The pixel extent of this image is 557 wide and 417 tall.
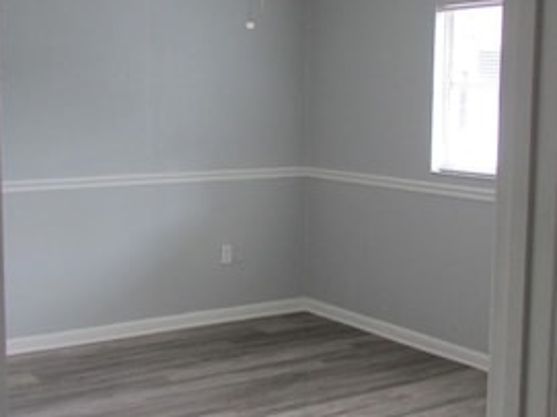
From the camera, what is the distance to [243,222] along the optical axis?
5.79 m

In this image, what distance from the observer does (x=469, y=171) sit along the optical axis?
4826mm

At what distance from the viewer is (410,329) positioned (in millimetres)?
5253

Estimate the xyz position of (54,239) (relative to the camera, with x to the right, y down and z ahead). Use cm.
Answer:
(-132, 18, 510)

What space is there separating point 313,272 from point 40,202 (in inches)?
77.5

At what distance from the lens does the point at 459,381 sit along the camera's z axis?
4.60 meters

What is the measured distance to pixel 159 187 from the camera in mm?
5453

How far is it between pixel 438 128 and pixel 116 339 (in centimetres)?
235

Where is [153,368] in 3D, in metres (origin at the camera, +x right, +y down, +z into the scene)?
(-0.70, 0.89, 4.80)

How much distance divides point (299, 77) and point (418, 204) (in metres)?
1.36

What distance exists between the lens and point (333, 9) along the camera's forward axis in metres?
5.61

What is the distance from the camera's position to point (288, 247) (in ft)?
19.7

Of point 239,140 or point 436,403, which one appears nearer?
point 436,403

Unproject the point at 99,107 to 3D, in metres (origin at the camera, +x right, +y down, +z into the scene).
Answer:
(-1.07, -0.61, 5.17)

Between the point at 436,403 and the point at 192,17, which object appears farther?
the point at 192,17

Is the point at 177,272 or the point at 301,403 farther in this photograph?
the point at 177,272

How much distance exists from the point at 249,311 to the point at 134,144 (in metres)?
1.41

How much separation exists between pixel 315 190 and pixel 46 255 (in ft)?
6.17

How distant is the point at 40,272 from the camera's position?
508cm

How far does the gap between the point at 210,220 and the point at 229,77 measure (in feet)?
3.14

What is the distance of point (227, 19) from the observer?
5546 mm
